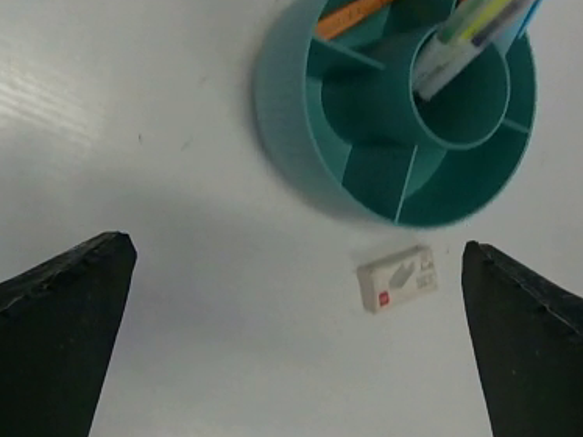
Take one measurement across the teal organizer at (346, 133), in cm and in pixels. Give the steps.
Real span: about 16.1 cm
Opposite edges: (254, 86), (535, 86)
Span in the image = 535 - 254 = 281 px
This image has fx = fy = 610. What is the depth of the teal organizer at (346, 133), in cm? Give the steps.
Depth = focal length * real span / span in the image = 610 * 16.1 / 281 = 35.0 cm
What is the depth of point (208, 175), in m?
0.367
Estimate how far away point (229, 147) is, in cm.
37.2
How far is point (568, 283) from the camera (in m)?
0.504
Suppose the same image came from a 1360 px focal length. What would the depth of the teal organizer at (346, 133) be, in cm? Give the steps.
Depth = focal length * real span / span in the image = 1360 * 16.1 / 281 = 77.9 cm
